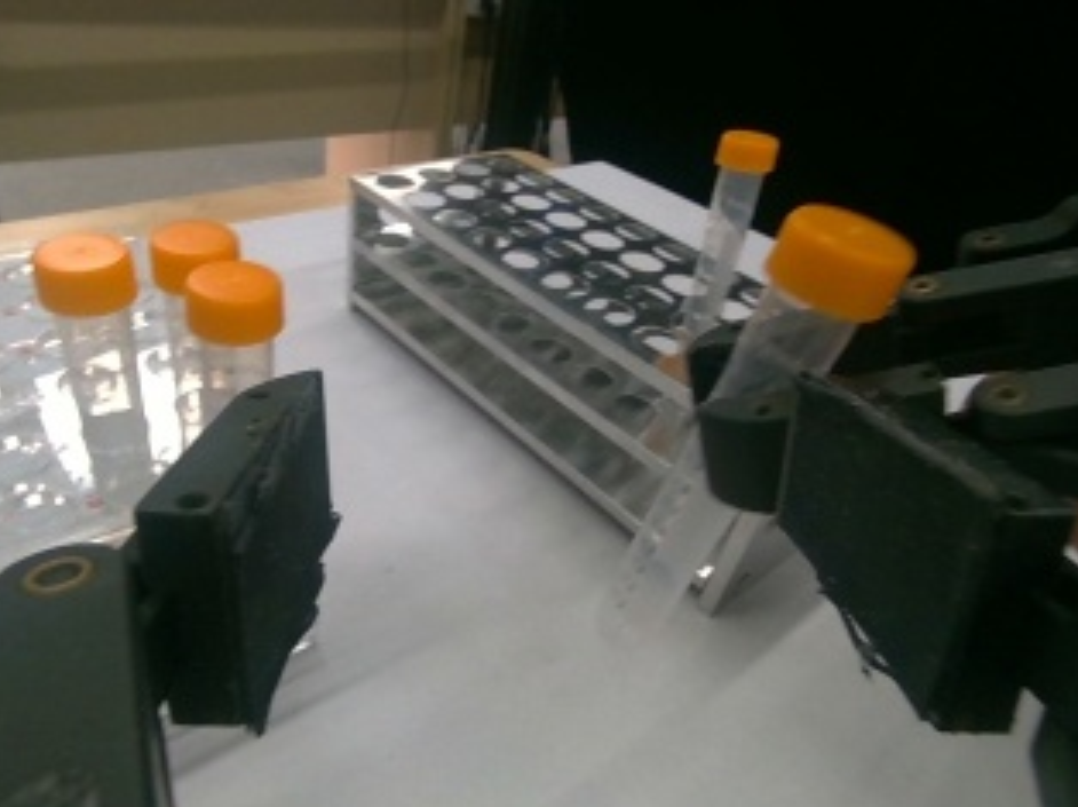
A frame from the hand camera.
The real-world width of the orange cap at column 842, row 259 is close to 2.0 cm.
